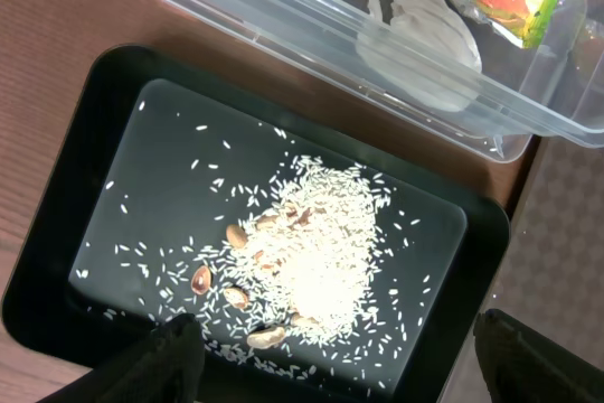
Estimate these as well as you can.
From the fingertips, how far forward (along the gripper axis) is the black tray at (46,306)? I need it in m. Leave out the unit.
0.109
How far is the black tray at (46,306) laterally from where the fingertips are? I need it in m. Leave out the unit. Count left as positive.
+0.187
